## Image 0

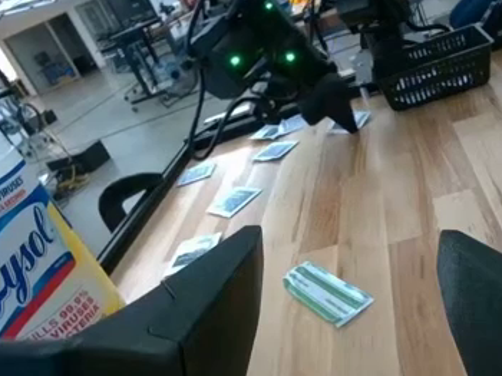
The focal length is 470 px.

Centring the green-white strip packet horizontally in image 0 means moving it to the left.
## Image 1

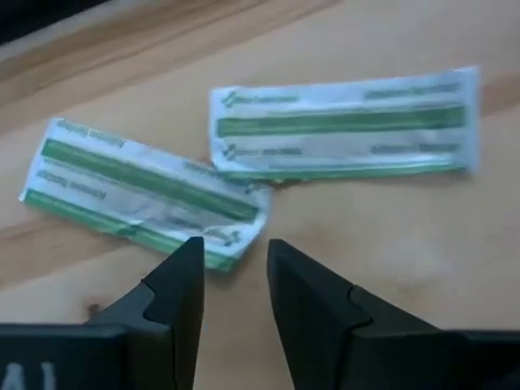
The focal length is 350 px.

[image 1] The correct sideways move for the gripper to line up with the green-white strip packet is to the left.
